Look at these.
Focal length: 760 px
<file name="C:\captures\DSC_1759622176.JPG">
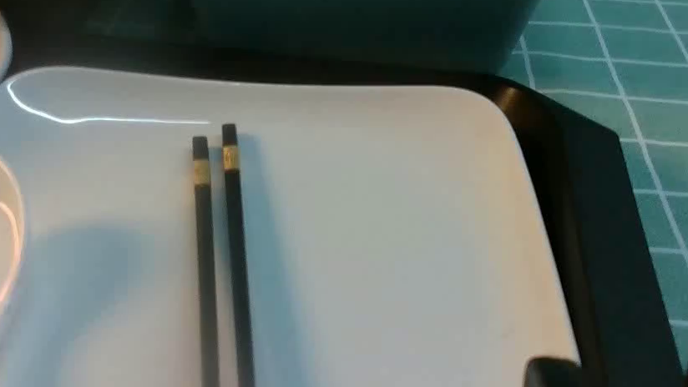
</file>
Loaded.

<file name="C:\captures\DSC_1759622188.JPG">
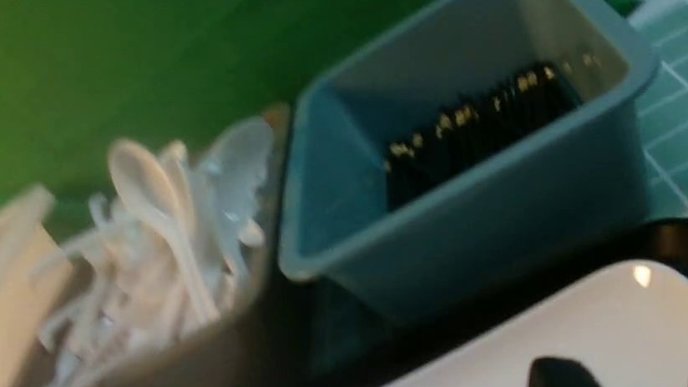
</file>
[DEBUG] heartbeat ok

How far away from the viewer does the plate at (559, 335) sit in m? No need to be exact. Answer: Close to 0.36 m.
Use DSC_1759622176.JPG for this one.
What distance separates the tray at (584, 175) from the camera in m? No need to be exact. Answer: Approximately 0.31 m.
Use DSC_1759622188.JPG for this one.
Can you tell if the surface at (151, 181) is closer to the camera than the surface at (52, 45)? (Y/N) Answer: Y
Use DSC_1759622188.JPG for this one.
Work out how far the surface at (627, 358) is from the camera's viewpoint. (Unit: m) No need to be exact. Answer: 0.32 m, roughly.
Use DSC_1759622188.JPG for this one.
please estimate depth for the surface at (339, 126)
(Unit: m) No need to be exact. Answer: The surface at (339, 126) sits about 0.59 m away.
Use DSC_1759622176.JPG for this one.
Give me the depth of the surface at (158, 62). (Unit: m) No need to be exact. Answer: Close to 0.41 m.
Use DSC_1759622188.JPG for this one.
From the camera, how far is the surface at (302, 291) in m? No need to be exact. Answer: That's 0.52 m.
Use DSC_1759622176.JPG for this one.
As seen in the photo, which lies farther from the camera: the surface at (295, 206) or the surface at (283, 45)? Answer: The surface at (283, 45) is the farther one.
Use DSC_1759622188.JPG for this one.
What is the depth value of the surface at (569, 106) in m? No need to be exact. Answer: Looks like 0.51 m.
